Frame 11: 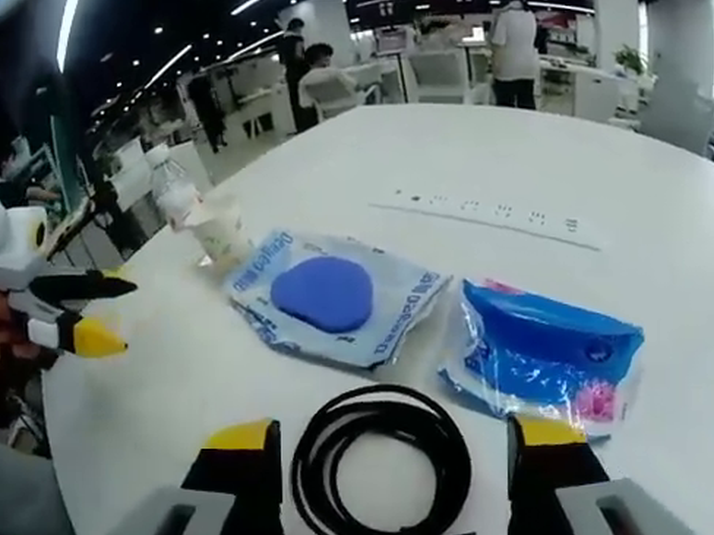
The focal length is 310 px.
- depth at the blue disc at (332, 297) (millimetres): 269
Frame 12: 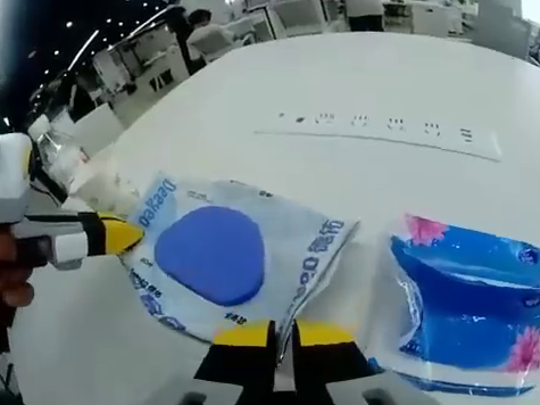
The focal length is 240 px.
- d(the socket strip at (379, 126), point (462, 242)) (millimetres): 159
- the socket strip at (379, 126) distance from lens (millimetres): 234
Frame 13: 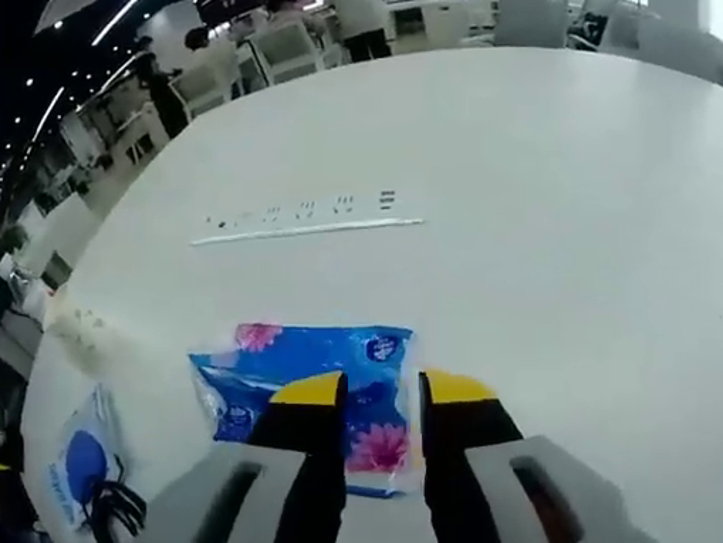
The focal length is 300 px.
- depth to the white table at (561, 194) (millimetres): 217
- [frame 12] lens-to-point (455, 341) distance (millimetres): 86
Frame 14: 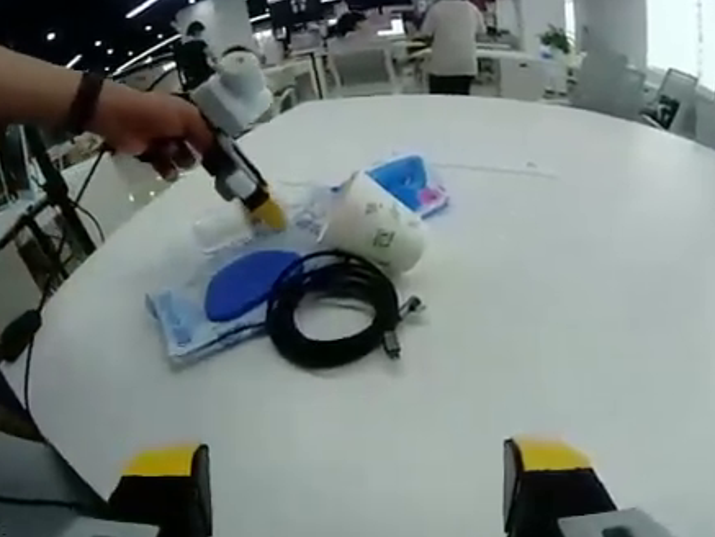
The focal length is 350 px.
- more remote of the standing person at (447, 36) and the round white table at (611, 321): standing person
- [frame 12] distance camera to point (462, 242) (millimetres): 117
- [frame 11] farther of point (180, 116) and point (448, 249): point (180, 116)
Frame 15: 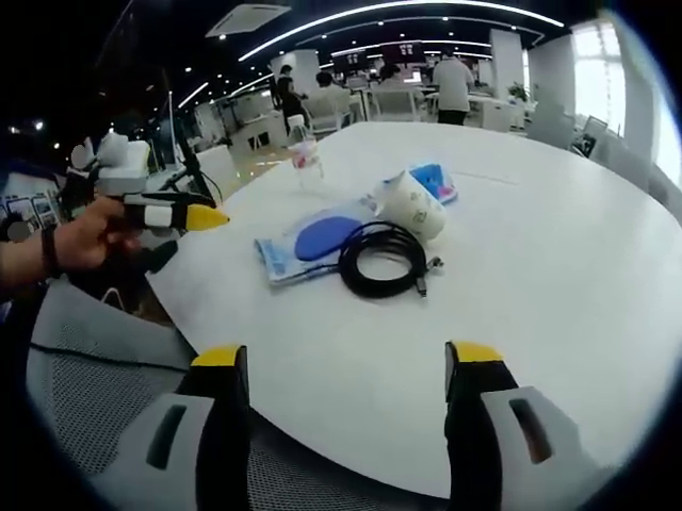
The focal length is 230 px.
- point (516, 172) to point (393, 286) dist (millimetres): 492
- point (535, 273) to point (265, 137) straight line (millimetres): 5234
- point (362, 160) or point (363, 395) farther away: point (362, 160)
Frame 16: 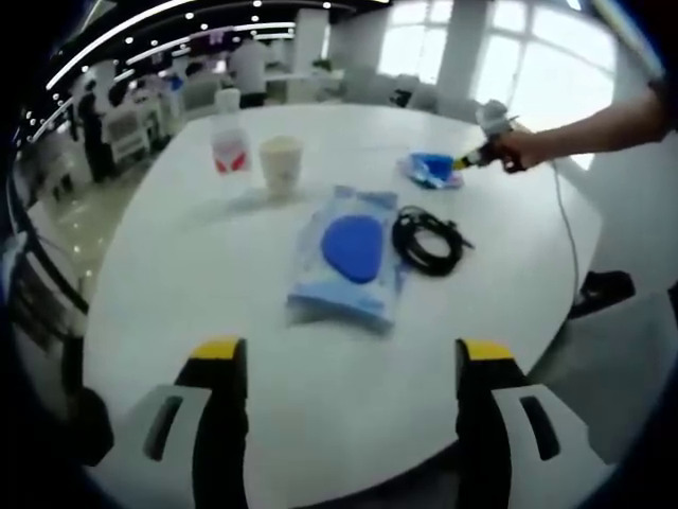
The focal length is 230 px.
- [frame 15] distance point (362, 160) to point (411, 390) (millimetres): 578
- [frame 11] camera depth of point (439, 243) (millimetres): 314
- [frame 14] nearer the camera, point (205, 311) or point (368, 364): point (368, 364)
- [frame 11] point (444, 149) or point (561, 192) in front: point (561, 192)
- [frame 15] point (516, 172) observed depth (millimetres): 429
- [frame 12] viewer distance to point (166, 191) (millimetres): 235
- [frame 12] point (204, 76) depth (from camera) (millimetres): 629
